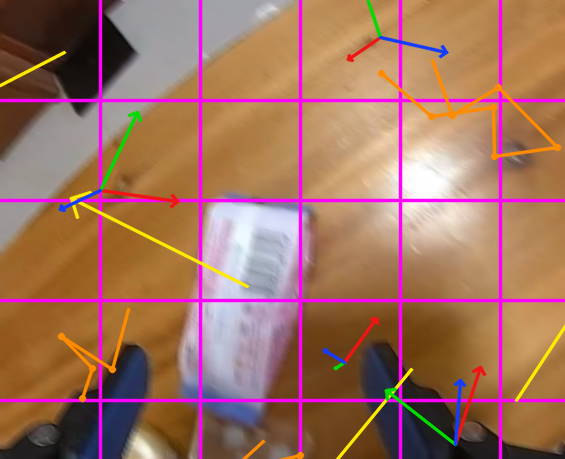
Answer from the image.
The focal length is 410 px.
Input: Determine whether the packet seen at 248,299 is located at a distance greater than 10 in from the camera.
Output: no
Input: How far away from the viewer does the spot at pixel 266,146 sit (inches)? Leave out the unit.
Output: 7.4
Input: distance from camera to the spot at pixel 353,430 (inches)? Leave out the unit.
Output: 6.5
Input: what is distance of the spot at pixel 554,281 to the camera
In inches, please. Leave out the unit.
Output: 5.7
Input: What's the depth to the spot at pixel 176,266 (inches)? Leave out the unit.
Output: 7.8
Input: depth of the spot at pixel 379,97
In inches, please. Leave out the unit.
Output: 6.9
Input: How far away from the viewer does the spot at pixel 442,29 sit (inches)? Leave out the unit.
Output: 6.6
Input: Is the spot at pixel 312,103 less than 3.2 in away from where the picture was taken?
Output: no
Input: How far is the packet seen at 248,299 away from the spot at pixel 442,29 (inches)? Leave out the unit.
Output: 6.0
